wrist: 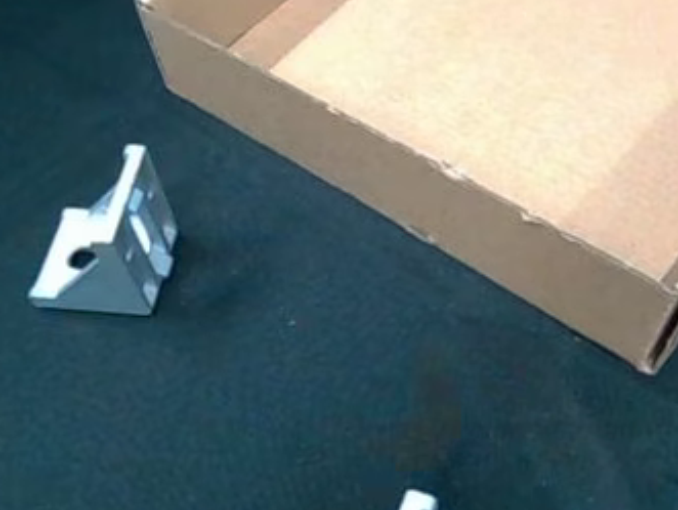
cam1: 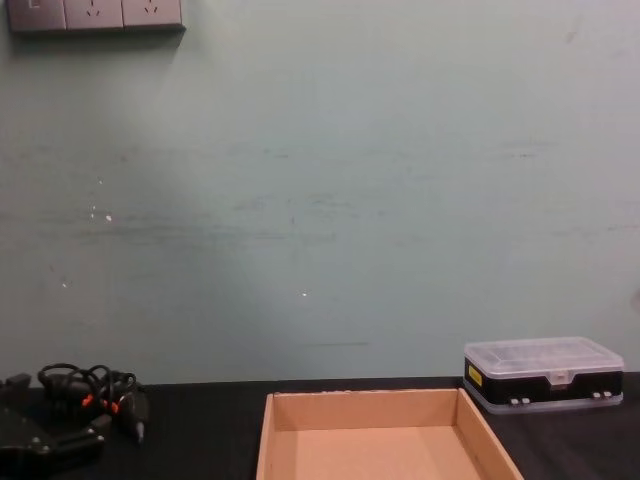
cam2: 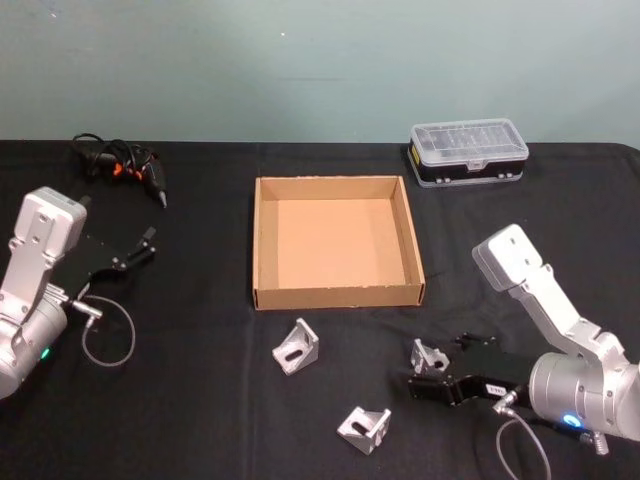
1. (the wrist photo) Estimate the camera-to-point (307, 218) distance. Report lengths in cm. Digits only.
27
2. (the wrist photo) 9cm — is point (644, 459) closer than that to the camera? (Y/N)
N
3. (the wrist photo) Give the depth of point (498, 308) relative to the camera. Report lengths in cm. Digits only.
24
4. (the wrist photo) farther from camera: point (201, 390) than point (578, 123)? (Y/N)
N
